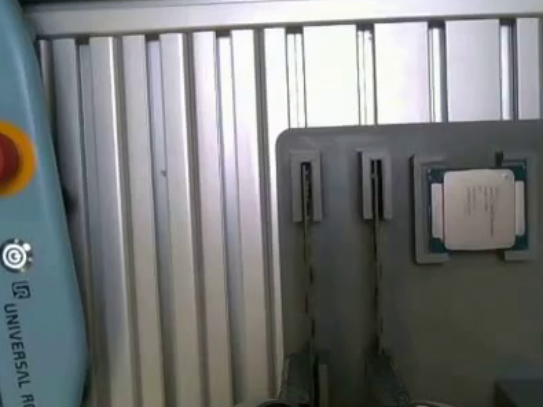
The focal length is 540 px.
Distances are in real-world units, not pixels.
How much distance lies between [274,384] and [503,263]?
0.147m

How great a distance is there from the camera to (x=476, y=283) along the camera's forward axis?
294mm

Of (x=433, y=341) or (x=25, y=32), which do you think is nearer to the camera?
(x=25, y=32)

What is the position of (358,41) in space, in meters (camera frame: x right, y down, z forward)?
(0.049, -0.091, 0.304)

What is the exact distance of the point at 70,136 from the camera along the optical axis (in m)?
0.315

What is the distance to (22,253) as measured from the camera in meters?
0.278

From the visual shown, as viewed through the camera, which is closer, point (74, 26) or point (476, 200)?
point (476, 200)

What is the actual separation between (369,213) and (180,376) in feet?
0.480

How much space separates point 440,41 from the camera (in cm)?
30.0

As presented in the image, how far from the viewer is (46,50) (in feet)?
1.029

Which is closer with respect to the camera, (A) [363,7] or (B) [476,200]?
(B) [476,200]

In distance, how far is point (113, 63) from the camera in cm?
31.2

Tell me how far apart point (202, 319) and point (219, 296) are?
1.7 centimetres

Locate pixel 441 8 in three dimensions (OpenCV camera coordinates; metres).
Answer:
(0.095, -0.109, 0.297)

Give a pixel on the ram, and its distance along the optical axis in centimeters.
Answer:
(377, 277), 29.4 centimeters

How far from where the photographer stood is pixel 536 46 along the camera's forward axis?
29.4 centimetres

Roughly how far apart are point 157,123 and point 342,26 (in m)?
0.119

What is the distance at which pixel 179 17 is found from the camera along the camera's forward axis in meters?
0.307
